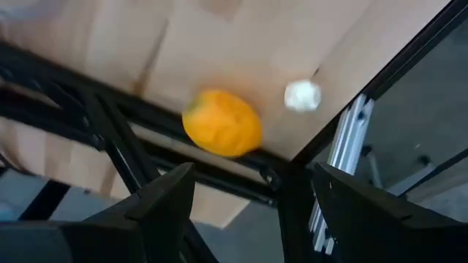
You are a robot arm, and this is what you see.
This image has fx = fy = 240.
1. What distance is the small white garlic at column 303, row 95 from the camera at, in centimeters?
21.4
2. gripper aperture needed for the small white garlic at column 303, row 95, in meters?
0.034
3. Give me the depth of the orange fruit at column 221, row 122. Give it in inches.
7.8
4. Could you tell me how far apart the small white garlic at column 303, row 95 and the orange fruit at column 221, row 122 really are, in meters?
0.078
